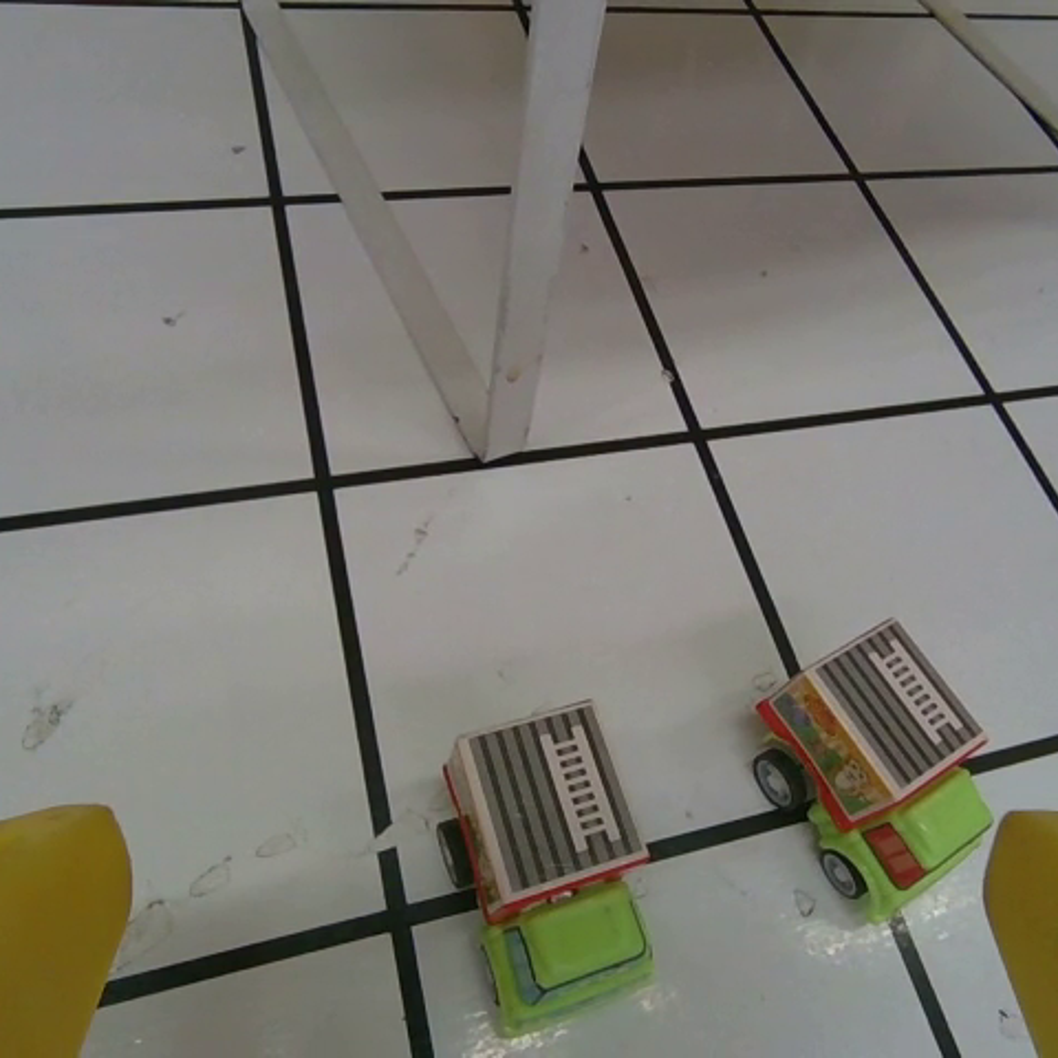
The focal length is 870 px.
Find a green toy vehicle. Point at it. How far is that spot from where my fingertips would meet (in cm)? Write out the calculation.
Where the fingertips would meet: pixel (557, 851), depth ≈ 9.4 cm
Green toy vehicle: pixel (873, 737), depth ≈ 16.2 cm
Forward = object depth - fingertip depth = 16.2 - 9.4 = 6.8 cm
Right of the fingertips ≈ 6.0 cm
Down from the fingertips ≈ 0.4 cm
Straight-line distance = √(forward² + right² + down²) = √(6.8² + 6.0² + 0.4²) = 9.1 cm
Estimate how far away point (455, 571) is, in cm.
20.6
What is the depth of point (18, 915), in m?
0.076
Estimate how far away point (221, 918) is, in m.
0.162
